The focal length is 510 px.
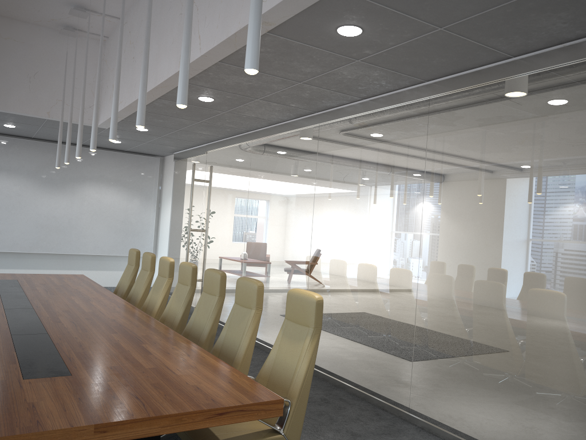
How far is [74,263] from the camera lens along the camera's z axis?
11.9m

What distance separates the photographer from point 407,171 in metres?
5.48

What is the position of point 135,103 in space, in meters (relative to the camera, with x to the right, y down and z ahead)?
(-2.21, -1.63, 7.12)

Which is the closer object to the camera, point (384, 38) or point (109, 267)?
point (384, 38)

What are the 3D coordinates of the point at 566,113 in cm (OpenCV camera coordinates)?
(217, -85, 402)

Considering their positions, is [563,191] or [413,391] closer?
[563,191]

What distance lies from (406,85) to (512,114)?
133cm

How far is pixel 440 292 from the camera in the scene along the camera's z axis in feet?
16.3

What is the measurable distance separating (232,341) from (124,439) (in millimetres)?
2124

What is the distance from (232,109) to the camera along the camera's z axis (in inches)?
280

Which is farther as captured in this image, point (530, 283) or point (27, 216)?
point (27, 216)

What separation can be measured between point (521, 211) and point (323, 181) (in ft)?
9.72

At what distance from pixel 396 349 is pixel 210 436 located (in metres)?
2.61

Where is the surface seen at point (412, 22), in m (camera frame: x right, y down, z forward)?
(0.90, -1.50, 3.85)

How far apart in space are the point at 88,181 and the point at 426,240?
9086mm

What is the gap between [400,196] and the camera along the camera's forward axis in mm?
5536

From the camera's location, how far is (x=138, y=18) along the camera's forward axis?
23.4ft

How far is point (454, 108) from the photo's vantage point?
498 centimetres

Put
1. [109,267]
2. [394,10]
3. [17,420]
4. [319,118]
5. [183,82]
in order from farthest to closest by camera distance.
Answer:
1. [109,267]
2. [319,118]
3. [394,10]
4. [183,82]
5. [17,420]

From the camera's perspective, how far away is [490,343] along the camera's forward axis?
4.45 metres

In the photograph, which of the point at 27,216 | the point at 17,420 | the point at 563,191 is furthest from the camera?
the point at 27,216

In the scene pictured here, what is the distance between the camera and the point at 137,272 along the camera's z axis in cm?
786

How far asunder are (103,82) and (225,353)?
6234 mm
